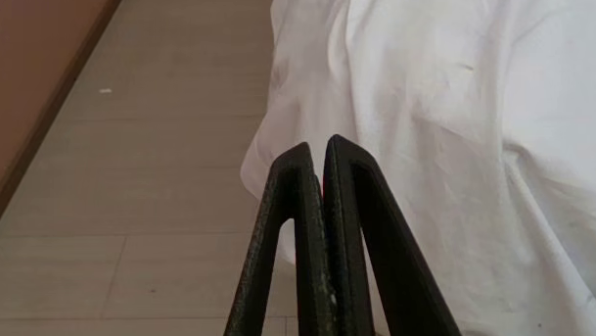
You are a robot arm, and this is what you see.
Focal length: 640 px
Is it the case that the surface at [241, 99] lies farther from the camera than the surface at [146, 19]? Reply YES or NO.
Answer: NO
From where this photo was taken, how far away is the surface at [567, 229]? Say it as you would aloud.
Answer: thirty-six centimetres
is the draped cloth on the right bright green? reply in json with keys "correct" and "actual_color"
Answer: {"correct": false, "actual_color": "white"}
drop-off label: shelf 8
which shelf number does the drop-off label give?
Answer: shelf 8
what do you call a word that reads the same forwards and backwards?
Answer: a palindrome
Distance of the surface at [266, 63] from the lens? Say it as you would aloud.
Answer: one hundred seventy centimetres
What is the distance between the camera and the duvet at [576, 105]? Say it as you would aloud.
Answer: thirty-six centimetres
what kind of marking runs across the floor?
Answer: straight seams between planks
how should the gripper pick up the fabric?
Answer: pinch a loose fold gently
